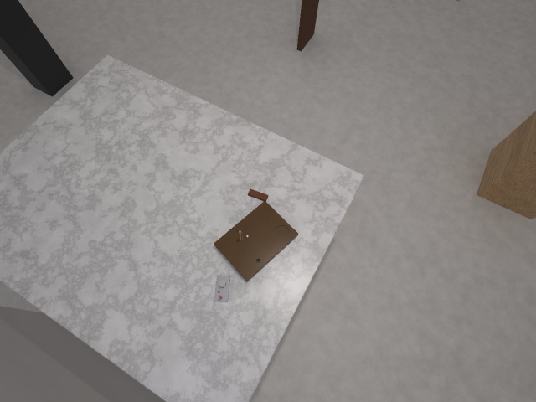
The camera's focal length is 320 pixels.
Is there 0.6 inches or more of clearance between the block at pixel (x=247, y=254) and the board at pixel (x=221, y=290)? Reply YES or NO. YES
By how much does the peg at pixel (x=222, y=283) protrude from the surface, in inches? 0.4 inches
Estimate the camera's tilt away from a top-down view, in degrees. 25°
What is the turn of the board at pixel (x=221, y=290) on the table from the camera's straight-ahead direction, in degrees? 3°
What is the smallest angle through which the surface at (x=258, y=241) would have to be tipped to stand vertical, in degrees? 90°
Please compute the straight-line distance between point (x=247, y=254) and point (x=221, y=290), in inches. 4.9 inches
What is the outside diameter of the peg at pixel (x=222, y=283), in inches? 0.7 inches
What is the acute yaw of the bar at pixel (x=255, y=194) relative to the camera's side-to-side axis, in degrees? 22°
